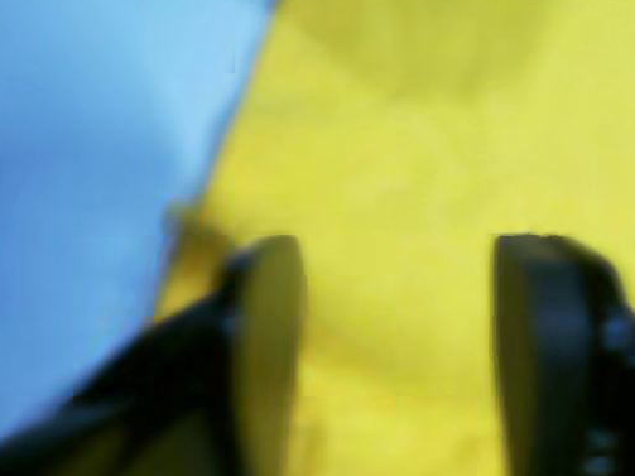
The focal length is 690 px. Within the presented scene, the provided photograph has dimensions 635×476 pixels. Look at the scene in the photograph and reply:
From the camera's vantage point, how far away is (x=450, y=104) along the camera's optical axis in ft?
0.719

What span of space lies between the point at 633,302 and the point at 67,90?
0.582ft

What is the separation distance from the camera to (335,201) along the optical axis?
0.665 feet

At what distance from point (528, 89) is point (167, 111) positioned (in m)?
0.114

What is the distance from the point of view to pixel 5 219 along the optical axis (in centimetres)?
19.0

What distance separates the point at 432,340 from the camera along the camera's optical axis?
0.625ft

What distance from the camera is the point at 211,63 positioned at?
0.214 m

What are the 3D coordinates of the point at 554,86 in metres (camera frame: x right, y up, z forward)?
(0.080, 0.051, 0.227)

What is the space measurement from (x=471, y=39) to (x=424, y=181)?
0.056 metres

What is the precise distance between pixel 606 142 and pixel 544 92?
27mm

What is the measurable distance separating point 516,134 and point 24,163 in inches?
5.66

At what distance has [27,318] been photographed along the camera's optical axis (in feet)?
0.596

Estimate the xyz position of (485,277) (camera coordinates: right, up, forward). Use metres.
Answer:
(0.050, -0.012, 0.199)

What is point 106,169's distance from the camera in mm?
198

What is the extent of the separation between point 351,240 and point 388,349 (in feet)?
0.109

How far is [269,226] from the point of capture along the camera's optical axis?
197 millimetres

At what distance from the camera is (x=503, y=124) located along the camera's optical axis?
0.219 metres

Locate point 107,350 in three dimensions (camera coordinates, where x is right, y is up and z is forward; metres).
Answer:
(-0.052, -0.029, 0.181)
